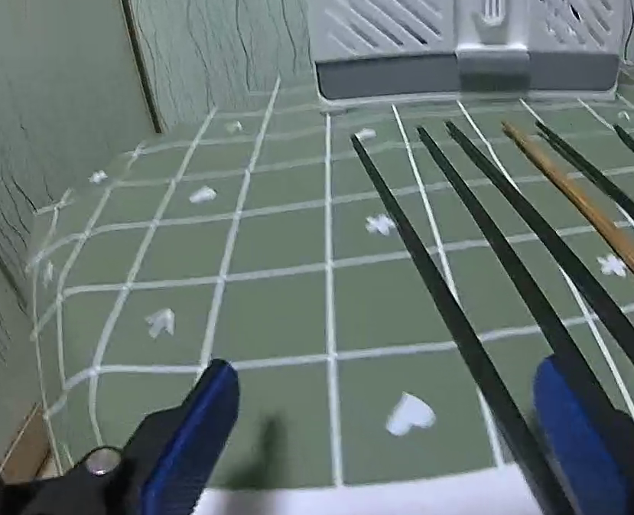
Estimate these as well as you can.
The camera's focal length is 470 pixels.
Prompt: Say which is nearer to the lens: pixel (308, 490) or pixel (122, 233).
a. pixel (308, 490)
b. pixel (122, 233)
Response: a

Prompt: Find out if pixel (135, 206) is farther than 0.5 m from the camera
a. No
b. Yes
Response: a

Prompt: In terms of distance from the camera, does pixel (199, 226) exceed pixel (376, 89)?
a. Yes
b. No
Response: b

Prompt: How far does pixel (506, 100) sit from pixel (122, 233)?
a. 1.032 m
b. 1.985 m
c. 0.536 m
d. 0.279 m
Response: d

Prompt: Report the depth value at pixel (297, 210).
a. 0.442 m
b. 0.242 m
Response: b

